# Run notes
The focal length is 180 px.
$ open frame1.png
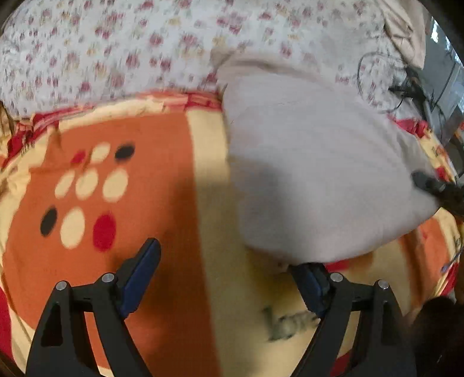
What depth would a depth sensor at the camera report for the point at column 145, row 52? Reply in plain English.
About 0.244 m from the camera.
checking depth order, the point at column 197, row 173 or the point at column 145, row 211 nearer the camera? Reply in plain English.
Looks like the point at column 145, row 211.
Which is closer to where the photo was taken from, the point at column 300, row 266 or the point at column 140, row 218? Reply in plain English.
The point at column 300, row 266 is in front.
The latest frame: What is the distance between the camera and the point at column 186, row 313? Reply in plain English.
About 0.097 m from the camera.
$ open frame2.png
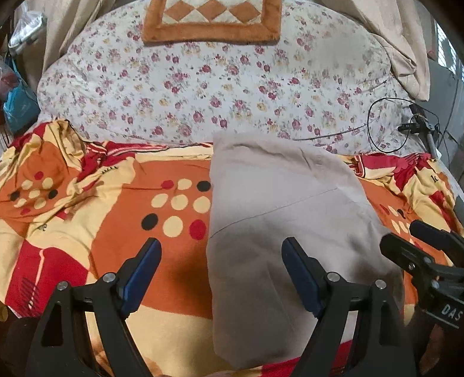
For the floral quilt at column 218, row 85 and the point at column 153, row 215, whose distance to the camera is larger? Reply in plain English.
The floral quilt at column 218, row 85, it's more distant.
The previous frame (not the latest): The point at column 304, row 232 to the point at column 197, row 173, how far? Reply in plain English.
I get 0.115 m.
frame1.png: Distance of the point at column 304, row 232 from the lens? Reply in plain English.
Its depth is about 0.087 m.
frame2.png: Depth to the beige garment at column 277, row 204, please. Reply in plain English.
The camera is 0.203 m from the beige garment at column 277, row 204.
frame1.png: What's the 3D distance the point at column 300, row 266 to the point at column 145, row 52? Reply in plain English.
Looks like 0.389 m.
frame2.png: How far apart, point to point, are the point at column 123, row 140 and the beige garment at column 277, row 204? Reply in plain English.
About 0.459 m apart.
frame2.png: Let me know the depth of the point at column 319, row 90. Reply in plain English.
It's 0.453 m away.
